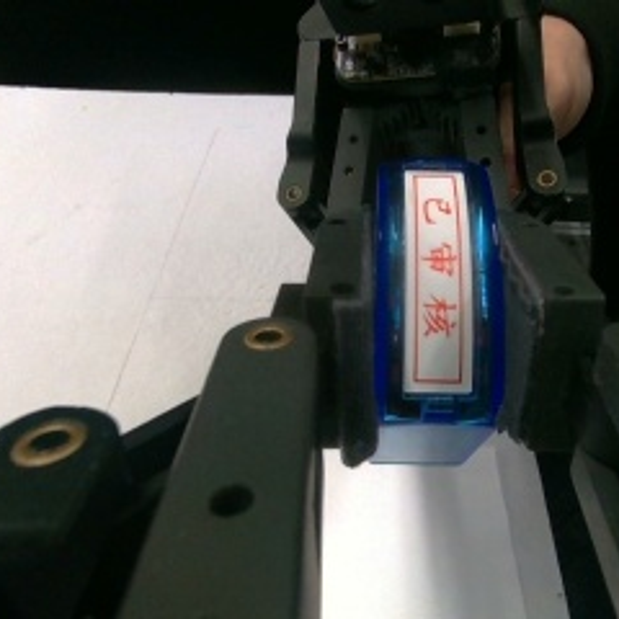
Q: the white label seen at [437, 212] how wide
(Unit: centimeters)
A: 1.3 centimeters
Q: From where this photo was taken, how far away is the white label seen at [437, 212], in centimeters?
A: 11.1 centimeters
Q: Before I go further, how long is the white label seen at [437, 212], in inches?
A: 1.8 inches
